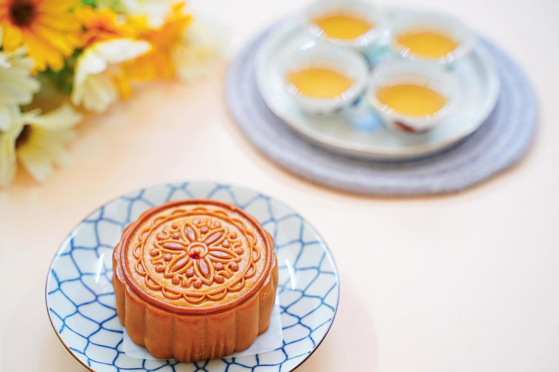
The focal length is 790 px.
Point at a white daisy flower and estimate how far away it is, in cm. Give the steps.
Position in the image: (103, 72)
Edges: (78, 105), (129, 38)
Span in the image = √((129 - 78)² + (105 - 38)²) = 84 px
Physical span ≈ 5.1 cm
Distance = focal length × physical span / span in the image = 790 × 5.1 / 84 = 48.0 cm
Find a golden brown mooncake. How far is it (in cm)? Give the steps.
Position in the image: (194, 280)
Edges: (116, 303), (275, 255)
Span in the image = √((275 - 116)² + (303 - 255)²) = 166 px
Physical span ≈ 8.4 cm
Distance = focal length × physical span / span in the image = 790 × 8.4 / 166 = 40.0 cm
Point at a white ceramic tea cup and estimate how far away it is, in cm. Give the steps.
Position in the image: (414, 78)
Edges: (367, 90), (460, 96)
Span in the image = √((460 - 367)² + (96 - 90)²) = 93 px
Physical span ≈ 6.3 cm
Distance = focal length × physical span / span in the image = 790 × 6.3 / 93 = 53.5 cm
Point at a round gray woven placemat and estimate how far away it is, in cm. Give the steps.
Position in the image: (391, 173)
Edges: (241, 129), (528, 144)
Span in the image = √((528 - 241)² + (144 - 129)²) = 287 px
Physical span ≈ 18.8 cm
Distance = focal length × physical span / span in the image = 790 × 18.8 / 287 = 51.7 cm
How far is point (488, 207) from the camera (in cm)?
49.8
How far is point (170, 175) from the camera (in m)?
0.501
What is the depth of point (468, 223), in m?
0.488
